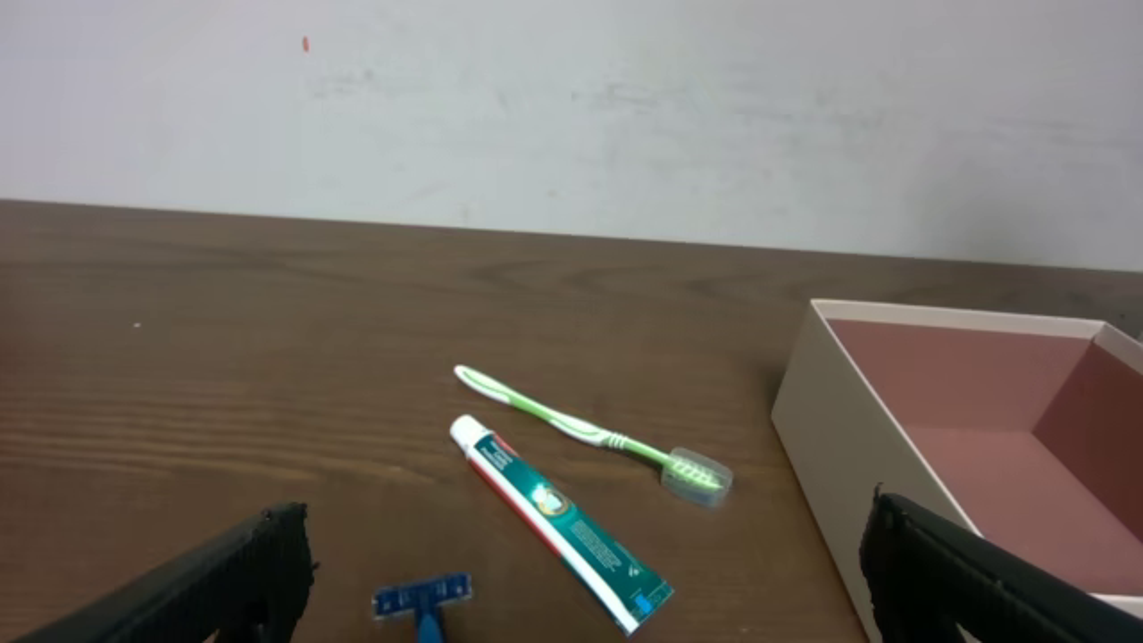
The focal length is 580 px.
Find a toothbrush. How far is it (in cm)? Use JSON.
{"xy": [697, 475], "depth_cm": 31.7}
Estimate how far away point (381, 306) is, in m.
0.465
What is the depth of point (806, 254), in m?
0.632
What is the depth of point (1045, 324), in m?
0.357
